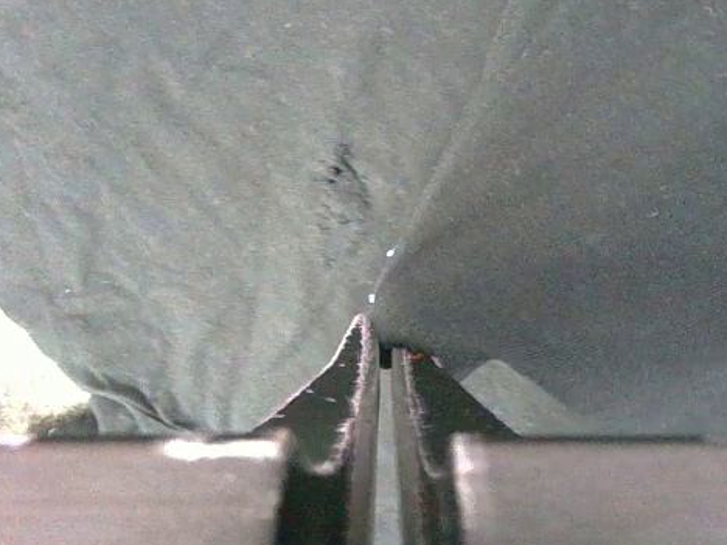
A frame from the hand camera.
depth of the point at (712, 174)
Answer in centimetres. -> It's roughly 15.1 cm from the lens.
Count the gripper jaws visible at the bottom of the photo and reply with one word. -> Two
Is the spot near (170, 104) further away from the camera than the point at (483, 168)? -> yes
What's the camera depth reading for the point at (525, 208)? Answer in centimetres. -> The depth is 17.0 cm.
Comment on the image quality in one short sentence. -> The image is grainy and rather soft, with a washed-out bright patch at the left edge.
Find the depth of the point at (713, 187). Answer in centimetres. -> It's about 15.2 cm away.
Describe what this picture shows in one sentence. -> A two-jawed gripper reaches in from the bottom edge towards wrinkled grey-green fabric that fills most of the view.
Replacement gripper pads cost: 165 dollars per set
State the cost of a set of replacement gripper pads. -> A set of replacement gripper pads costs 165 dollars.
